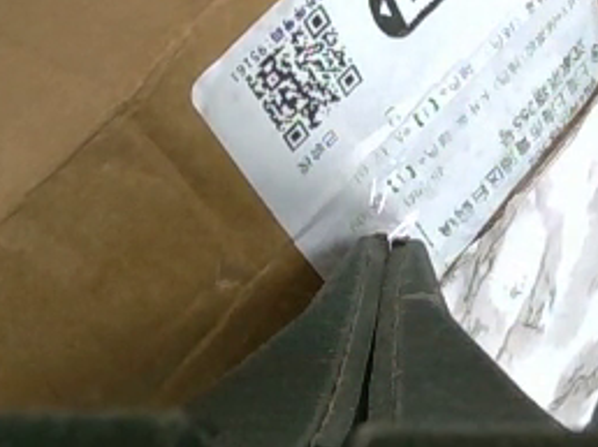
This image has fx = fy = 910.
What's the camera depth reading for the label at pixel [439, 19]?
approx. 13.8 centimetres
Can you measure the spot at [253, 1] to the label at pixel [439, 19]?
approx. 3.4 centimetres
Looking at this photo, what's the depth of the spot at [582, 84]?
approx. 16.3 centimetres
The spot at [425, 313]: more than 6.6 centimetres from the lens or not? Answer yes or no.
yes
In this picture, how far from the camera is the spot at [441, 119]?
approx. 14.5 centimetres
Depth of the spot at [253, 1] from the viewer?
approx. 11.9 centimetres
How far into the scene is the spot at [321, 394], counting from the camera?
approx. 8.6 centimetres
